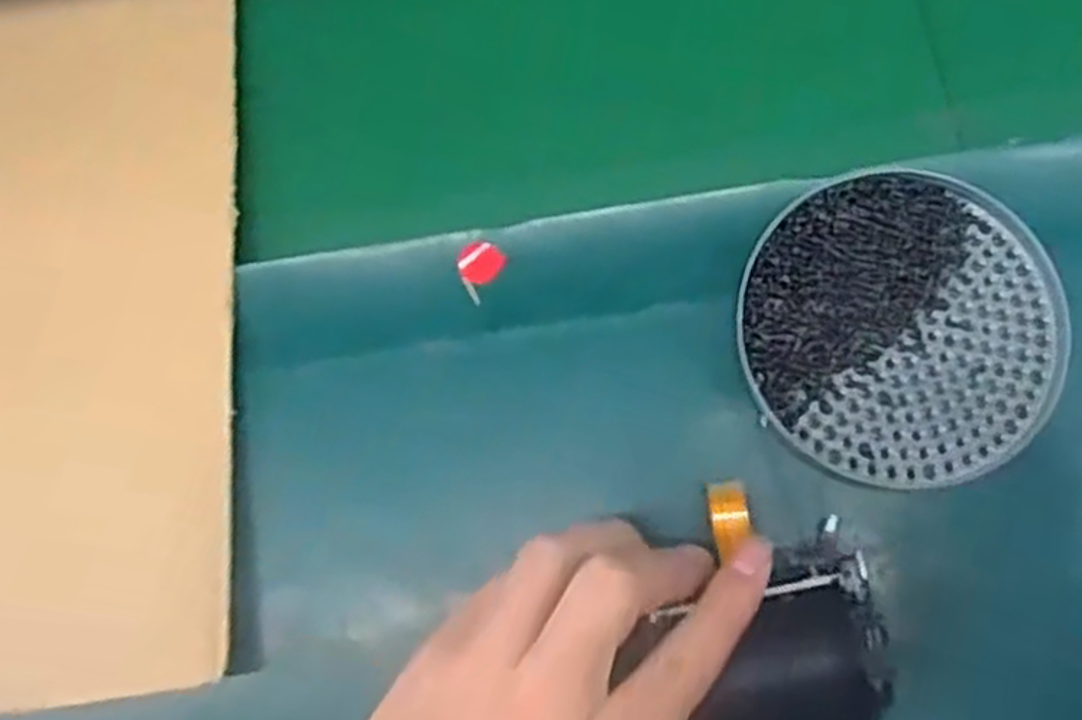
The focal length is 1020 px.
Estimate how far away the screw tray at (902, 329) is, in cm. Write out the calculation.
Edges: (735, 329), (1069, 329)
Actual size ≈ 12.1 cm
Size in the image = 1069 - 735 = 334 px
Depth = focal length · actual size / size in the image = 1020 · 12.1 / 334 = 37.0 cm
